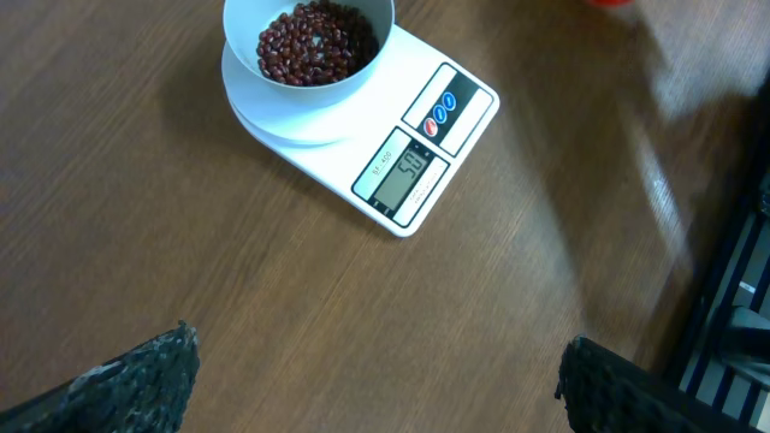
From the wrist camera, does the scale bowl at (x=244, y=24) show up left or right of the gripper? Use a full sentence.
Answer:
In this image, the scale bowl at (x=244, y=24) sits on the gripper's left.
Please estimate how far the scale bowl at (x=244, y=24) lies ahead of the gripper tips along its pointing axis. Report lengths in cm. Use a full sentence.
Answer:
Along the gripper's pointing direction, the scale bowl at (x=244, y=24) lies ahead of the fingertips by 25.5 cm.
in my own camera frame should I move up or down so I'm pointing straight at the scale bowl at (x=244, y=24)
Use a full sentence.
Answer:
To be aimed dead at the scale bowl at (x=244, y=24), I should move in my camera view up.
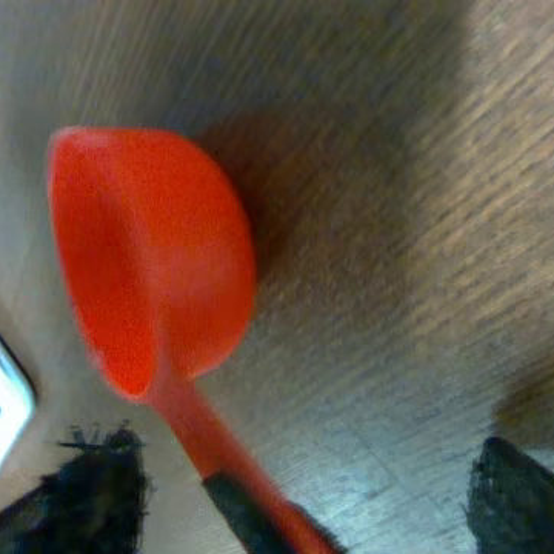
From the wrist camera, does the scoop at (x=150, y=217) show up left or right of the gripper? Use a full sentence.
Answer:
In this image, the scoop at (x=150, y=217) sits on the gripper's left.
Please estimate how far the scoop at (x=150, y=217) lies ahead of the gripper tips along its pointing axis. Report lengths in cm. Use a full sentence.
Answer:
Along the gripper's pointing direction, the scoop at (x=150, y=217) lies ahead of the fingertips by 1.1 cm.
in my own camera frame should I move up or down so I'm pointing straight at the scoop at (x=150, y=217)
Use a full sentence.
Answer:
To be aimed dead at the scoop at (x=150, y=217), I should move in my camera view up.
